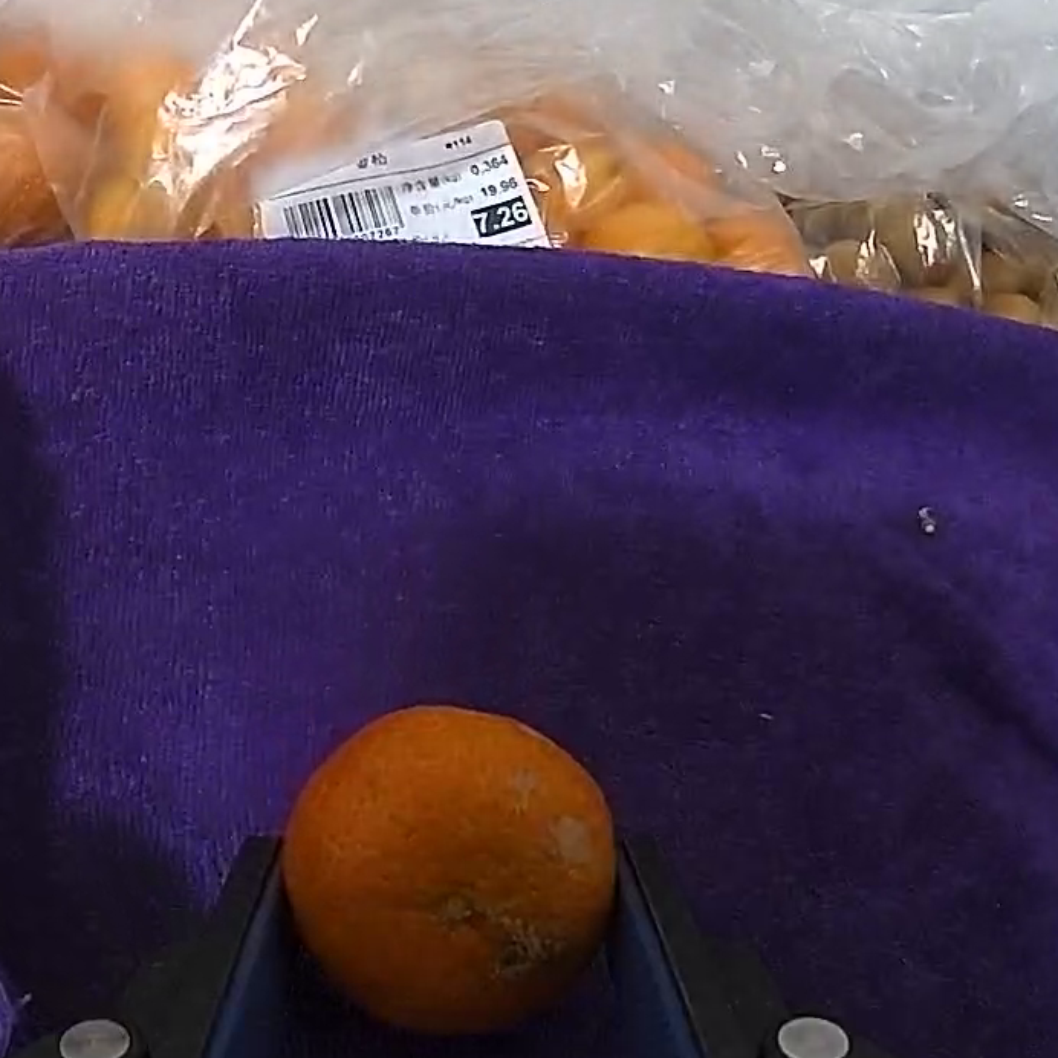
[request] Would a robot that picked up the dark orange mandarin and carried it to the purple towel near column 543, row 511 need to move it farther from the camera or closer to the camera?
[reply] Farther
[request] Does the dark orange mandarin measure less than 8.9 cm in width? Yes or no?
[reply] Yes
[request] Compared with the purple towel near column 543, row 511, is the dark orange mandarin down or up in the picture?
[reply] Down
